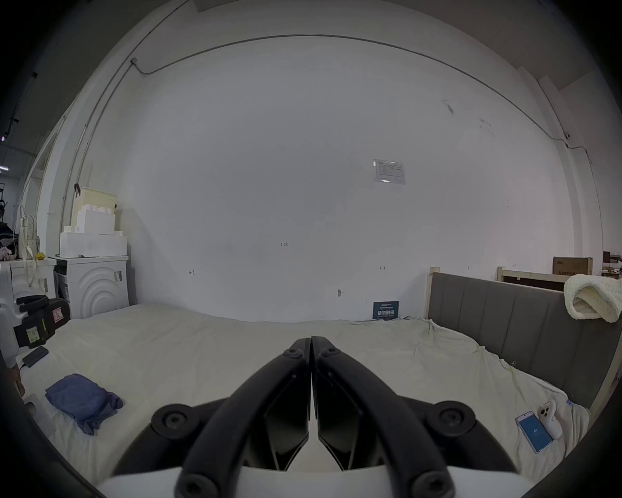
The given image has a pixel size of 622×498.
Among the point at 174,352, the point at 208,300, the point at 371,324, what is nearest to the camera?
the point at 174,352

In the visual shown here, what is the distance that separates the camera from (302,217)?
46.12 inches

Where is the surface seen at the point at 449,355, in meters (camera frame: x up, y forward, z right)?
(-0.415, 0.558, 0.543)

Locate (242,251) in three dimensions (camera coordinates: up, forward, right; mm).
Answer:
(-15, 1167, -427)

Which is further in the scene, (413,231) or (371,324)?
(413,231)

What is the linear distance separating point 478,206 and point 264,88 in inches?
77.34

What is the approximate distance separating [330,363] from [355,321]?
1081mm

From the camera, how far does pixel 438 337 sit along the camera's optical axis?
72.7 cm

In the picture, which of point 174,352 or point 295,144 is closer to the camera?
point 174,352

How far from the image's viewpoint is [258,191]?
117.4 centimetres

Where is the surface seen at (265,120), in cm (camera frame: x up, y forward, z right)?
(91.6, 118.1, -32.6)

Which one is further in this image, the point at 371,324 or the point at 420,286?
the point at 420,286

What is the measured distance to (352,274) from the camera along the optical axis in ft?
3.821

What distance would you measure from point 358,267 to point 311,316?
1.369 ft

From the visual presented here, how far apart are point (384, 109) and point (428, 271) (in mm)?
1252

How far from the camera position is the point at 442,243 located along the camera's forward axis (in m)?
1.168

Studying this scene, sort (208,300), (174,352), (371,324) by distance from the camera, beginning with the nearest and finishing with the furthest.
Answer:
(174,352) → (371,324) → (208,300)

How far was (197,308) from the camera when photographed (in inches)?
45.53

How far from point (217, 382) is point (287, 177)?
3.699 ft

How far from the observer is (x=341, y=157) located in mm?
1178

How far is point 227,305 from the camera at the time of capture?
1.157 m

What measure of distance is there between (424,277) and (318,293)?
2.360 feet

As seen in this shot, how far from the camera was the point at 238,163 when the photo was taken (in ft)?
3.862
